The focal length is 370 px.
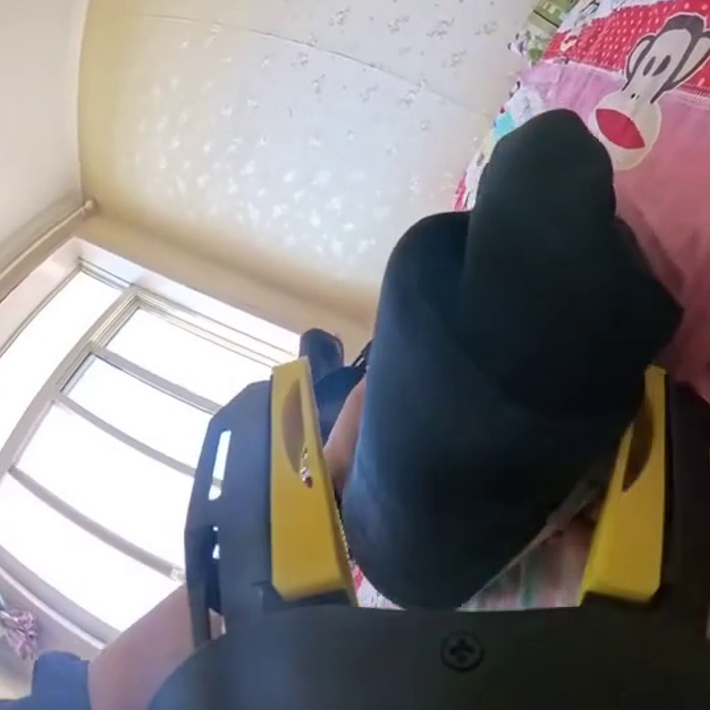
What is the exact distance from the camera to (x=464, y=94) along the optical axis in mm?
1292

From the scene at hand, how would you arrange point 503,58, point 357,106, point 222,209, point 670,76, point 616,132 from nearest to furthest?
point 670,76
point 616,132
point 503,58
point 357,106
point 222,209

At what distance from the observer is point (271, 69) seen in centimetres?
147.4

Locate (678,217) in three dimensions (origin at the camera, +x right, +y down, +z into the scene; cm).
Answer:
(16.7, -7.8, 13.7)

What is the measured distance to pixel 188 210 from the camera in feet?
7.258

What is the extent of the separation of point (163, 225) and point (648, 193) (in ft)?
9.065

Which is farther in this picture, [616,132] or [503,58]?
[503,58]

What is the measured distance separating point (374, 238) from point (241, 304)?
913 mm

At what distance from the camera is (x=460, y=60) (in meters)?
1.198

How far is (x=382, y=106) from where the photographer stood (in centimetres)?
145.3

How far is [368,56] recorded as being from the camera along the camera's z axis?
1314 mm

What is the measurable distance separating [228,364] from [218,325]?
26.7cm

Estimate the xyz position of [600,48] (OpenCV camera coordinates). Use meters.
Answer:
(0.334, -0.486, 0.363)

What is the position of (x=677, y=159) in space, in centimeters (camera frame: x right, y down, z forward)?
(18.6, -12.5, 14.7)

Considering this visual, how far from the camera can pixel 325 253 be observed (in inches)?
84.12

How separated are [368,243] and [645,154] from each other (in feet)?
6.154

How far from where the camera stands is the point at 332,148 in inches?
66.04

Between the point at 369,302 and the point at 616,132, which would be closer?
the point at 616,132

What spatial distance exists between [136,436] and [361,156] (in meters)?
1.821

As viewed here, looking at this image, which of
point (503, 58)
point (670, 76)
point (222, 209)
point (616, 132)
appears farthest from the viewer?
point (222, 209)

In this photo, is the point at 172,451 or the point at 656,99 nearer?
the point at 656,99

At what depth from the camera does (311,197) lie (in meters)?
1.907

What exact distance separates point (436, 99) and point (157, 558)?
2.388 metres
